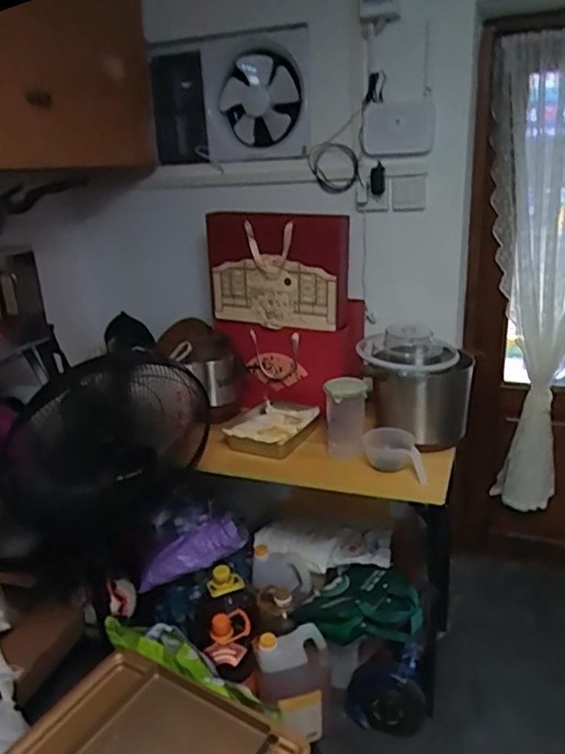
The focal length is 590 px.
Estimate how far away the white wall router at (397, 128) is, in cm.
152.5
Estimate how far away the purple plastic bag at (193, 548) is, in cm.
178.1
